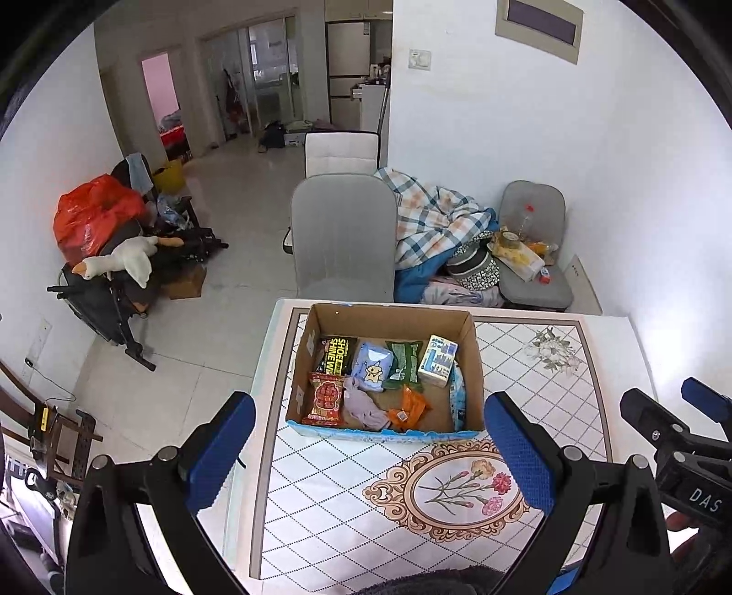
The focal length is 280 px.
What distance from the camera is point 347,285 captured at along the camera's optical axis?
1.092 m

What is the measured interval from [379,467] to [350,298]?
68.6 centimetres

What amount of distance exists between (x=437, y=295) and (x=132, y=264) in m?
1.546

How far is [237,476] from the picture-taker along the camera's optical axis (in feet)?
1.437

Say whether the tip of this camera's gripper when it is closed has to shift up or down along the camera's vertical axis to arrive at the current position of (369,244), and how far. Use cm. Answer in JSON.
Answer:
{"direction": "up", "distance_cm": 27.3}

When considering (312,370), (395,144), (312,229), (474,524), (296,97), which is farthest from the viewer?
(296,97)

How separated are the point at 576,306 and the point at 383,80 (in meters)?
2.290

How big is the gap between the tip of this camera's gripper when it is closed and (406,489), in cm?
43.0

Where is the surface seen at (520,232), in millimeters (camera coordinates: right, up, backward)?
(738, 384, -1178)

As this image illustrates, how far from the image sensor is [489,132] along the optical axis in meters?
0.931

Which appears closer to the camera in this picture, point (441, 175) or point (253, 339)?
point (441, 175)

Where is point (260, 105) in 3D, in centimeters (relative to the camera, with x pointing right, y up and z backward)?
(-161.9, 309.5, -313.7)

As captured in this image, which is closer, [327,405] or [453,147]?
[327,405]

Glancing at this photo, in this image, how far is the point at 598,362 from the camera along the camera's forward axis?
57.4cm

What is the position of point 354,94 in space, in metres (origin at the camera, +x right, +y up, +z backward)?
(-0.117, 1.852, -1.871)

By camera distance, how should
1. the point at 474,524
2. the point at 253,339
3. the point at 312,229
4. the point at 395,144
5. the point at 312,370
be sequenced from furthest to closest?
the point at 253,339, the point at 395,144, the point at 312,229, the point at 312,370, the point at 474,524

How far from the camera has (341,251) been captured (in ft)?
3.305

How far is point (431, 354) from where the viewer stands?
54.5 centimetres

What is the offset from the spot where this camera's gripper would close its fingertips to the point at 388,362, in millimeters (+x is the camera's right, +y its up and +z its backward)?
(42, -68, -433)

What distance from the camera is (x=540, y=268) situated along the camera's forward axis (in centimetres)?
108.8

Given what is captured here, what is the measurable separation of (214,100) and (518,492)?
17.061 ft

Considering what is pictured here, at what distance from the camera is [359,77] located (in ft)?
8.447

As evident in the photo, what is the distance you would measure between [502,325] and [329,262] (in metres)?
0.660

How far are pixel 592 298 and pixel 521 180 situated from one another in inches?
24.71

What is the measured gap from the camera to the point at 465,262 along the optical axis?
112.6 cm

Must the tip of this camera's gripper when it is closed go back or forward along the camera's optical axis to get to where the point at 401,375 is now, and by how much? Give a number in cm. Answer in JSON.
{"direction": "forward", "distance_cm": 39.6}

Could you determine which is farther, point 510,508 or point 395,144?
point 395,144
